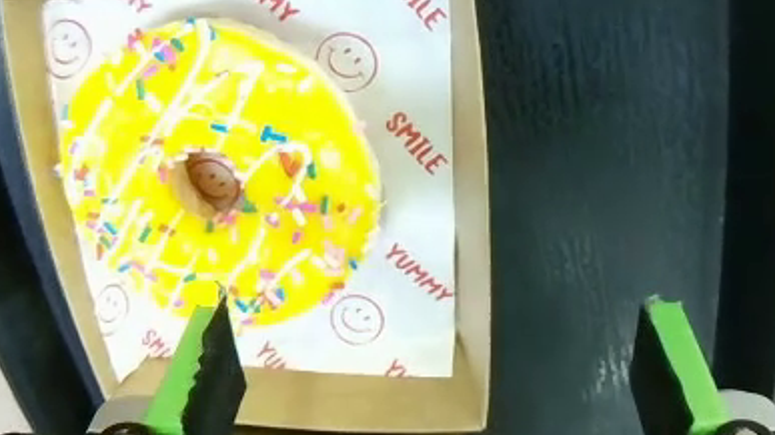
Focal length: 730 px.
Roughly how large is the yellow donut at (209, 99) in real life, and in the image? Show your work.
True size ~ 9.4 cm
Edge pixels: (84, 78), (356, 267)
Size in pixels = sqrt((356 - 84)**2 + (267 - 78)**2) = 331 px
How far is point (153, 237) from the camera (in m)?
0.200
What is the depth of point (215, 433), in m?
0.112
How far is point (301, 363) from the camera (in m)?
0.226
